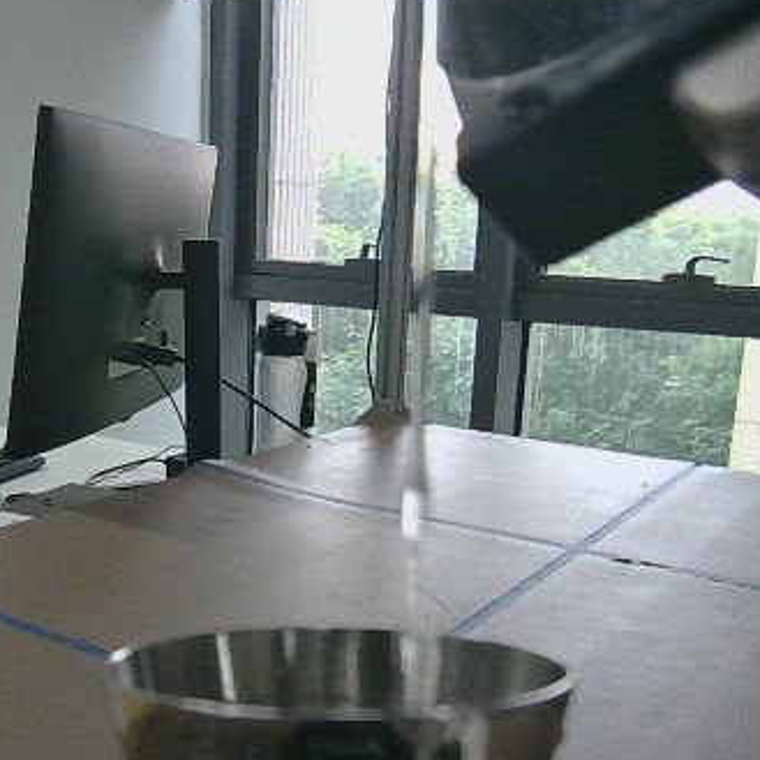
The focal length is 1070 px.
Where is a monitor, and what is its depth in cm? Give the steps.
Pixel: (123, 190)
Opposite edges: (98, 429), (128, 128)
Size in pixels = √((128 - 98)² + (429 - 128)²) = 302 px
Actual size ≈ 31.1 cm
Distance from the camera = focal length · actual size / size in pixels = 1070 · 31.1 / 302 = 110.2 cm
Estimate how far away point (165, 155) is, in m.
1.182
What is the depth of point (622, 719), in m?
0.593
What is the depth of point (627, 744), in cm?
56.6
